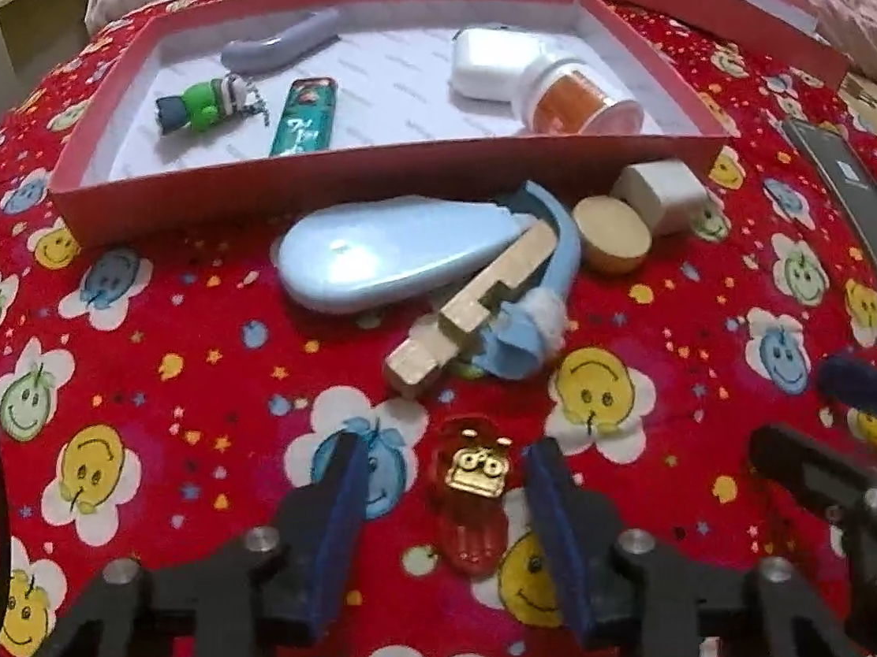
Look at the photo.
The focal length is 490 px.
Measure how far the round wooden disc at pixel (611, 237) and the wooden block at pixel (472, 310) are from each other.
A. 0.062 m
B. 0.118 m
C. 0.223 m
A
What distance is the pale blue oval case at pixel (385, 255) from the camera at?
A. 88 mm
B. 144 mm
B
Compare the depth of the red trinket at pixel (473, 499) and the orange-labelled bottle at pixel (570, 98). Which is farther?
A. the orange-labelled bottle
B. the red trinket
A
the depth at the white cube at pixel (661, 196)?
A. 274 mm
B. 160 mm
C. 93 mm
B
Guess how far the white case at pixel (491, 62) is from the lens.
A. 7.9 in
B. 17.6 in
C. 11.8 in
A
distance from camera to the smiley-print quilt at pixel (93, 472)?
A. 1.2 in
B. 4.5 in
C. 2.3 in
B
